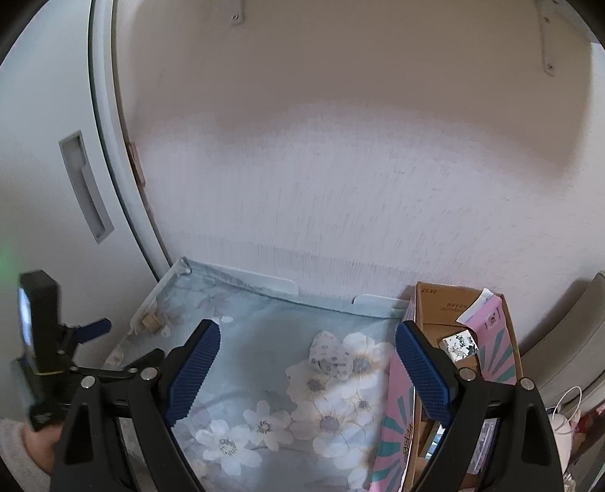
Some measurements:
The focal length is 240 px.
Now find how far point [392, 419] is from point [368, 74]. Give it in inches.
The distance is about 15.7 in.
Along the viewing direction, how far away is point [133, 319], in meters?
Point [133, 319] sits about 0.361 m away.
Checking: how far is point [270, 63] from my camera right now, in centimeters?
Looks like 21.9 cm.
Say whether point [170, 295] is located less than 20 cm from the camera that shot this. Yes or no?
no
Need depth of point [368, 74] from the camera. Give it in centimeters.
20.1 cm.
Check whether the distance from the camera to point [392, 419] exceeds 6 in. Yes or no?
yes
